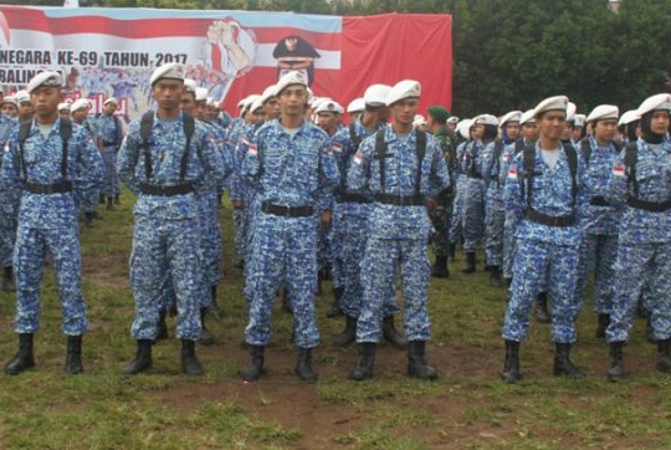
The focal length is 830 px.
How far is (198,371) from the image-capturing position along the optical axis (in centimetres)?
670

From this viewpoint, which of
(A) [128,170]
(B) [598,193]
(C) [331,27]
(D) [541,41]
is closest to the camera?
(A) [128,170]

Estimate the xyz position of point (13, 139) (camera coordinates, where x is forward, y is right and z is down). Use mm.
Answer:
(6529, -2612, -688)

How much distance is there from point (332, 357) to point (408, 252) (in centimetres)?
147

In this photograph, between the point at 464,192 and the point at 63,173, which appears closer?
the point at 63,173

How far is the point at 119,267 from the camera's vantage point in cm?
1132

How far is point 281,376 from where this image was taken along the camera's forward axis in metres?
6.87

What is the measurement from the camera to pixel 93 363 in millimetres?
6938

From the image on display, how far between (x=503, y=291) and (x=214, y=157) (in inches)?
217

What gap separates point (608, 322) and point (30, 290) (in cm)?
591

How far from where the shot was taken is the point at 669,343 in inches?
297

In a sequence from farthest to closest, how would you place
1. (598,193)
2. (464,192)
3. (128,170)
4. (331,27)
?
(331,27)
(464,192)
(598,193)
(128,170)

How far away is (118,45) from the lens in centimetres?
1861

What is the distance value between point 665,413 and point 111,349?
4552 mm

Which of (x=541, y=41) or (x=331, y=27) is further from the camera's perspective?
(x=541, y=41)

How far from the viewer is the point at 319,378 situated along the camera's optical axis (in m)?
6.86

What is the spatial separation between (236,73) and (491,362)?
41.4 feet

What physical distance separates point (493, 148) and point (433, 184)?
16.4ft

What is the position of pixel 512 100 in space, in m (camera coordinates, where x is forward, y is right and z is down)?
(30.73, 6.49, -4.62)

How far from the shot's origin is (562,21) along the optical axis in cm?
3006

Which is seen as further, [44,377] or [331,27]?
[331,27]

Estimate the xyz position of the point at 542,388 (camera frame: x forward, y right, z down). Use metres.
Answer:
(6.85, 1.65, 1.30)

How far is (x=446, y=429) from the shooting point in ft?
19.2
